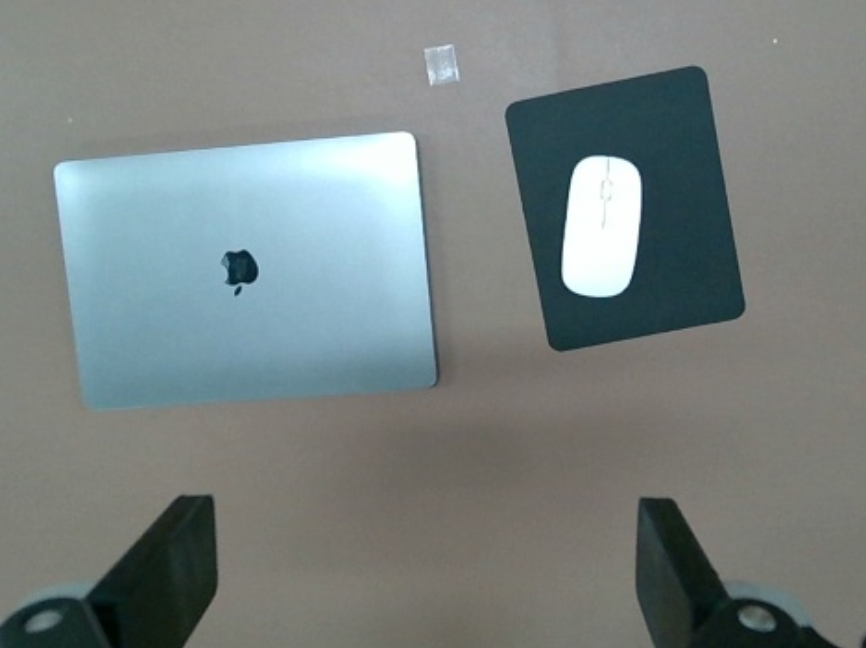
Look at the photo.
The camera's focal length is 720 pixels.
<question>Okay, and how long is the white mouse? Measure in inches. Round it. Leave out the unit.</question>
<answer>4</answer>
<question>Could you tell me whether the silver laptop would fit into a gap 10 inches wide? (yes/no)</question>
<answer>yes</answer>
<question>The white mouse less wide than 6 inches? (yes/no)</question>
<answer>yes</answer>
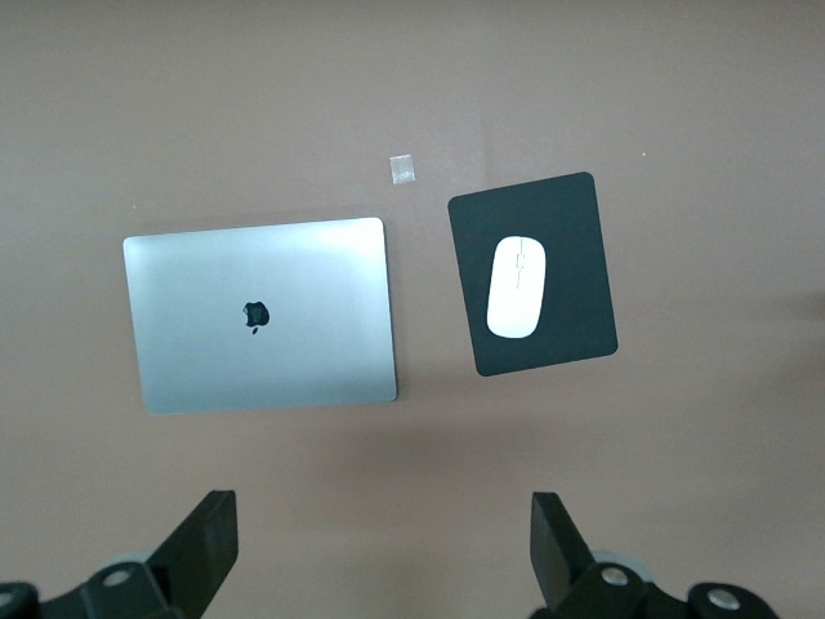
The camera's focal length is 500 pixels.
<question>Okay, and how long is the mouse? Measure in inches. Round it. Leave out the unit.</question>
<answer>5</answer>
<question>Could you tell me whether the mouse would fit into a gap 1 inch wide? (yes/no)</question>
<answer>no</answer>
